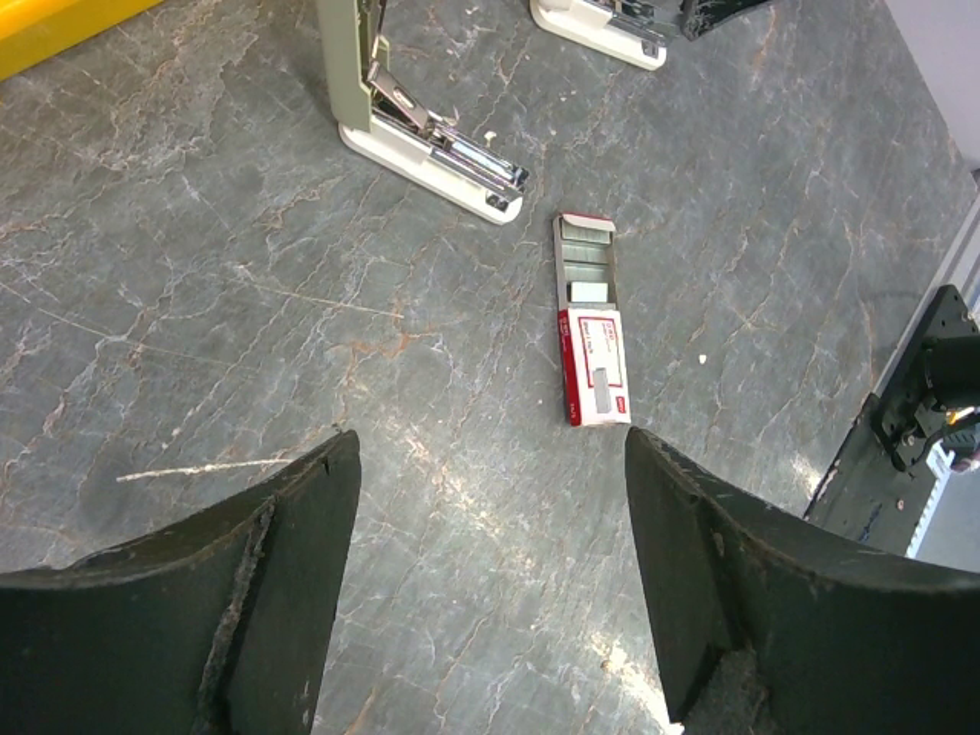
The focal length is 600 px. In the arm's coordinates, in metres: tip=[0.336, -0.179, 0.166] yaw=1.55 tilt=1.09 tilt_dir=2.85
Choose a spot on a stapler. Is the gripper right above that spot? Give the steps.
Stapler: at (386, 123)
Where the gripper would land: (345, 457)
Error right in the image ≈ 0.006 m
Error up in the image ≈ 0.156 m
Image right, in the arm's axes = (cos(yaw), sin(yaw)) = (cos(1.55), sin(1.55)) = (0.021, 1.000)
Image up, in the arm's axes = (-sin(yaw), cos(yaw)) = (-1.000, 0.021)
Move = error right × image right + error up × image up = 0.006 × (0.021, 1.000) + 0.156 × (-1.000, 0.021) = (-0.156, 0.009) m
Target = tip + move = (0.336, -0.179) + (-0.156, 0.009) = (0.180, -0.170) m
Length of the move = √((-0.156)² + 0.009²) = 0.156 m
Lined up (within 0.02 m)? 0.156 ≥ 0.02, so no
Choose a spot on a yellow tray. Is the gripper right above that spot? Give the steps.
Yellow tray: at (39, 29)
Where the gripper would land: (345, 457)
Error right in the image ≈ -0.127 m
Error up in the image ≈ 0.156 m
Image right, in the arm's axes = (cos(yaw), sin(yaw)) = (cos(1.55), sin(1.55)) = (0.021, 1.000)
Image up, in the arm's axes = (-sin(yaw), cos(yaw)) = (-1.000, 0.021)
Move = error right × image right + error up × image up = -0.127 × (0.021, 1.000) + 0.156 × (-1.000, 0.021) = (-0.159, -0.124) m
Target = tip + move = (0.336, -0.179) + (-0.159, -0.124) = (0.177, -0.303) m
Length of the move = √((-0.159)² + (-0.124)²) = 0.202 m
Lined up (within 0.02 m)? 0.202 ≥ 0.02, so no
